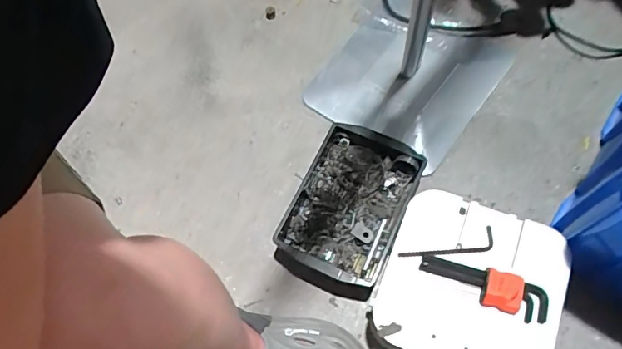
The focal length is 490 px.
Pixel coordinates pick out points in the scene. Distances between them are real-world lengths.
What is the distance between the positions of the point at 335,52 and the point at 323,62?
0.03m

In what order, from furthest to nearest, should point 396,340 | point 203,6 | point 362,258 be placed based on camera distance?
point 203,6 → point 362,258 → point 396,340

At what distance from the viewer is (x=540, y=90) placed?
96.4 cm

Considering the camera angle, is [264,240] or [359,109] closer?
[264,240]

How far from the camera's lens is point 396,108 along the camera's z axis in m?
0.92

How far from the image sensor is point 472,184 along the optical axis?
0.86 metres

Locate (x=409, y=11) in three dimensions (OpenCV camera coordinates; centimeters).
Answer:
(20.1, -33.4, 99.0)

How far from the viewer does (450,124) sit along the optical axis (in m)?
0.94

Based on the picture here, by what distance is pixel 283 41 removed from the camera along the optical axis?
100.6 cm

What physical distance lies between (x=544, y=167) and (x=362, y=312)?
44.1 cm

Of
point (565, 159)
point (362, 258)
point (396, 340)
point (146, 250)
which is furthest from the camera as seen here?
point (565, 159)

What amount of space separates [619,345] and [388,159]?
457mm

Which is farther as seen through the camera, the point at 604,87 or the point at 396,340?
the point at 604,87

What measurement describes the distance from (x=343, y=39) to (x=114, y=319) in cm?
79.8

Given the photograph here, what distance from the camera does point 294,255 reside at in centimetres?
77.9

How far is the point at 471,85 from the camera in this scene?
0.93 m

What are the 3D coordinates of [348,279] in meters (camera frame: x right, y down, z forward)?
(0.058, 0.162, 0.746)

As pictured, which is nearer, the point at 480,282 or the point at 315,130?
the point at 480,282

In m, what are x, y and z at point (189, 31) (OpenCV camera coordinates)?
(-0.271, -0.318, 1.081)

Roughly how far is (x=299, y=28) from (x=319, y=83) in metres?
0.13

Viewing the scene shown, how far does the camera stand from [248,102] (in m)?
0.99

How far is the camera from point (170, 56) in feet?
3.18

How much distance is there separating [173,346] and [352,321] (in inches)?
18.72
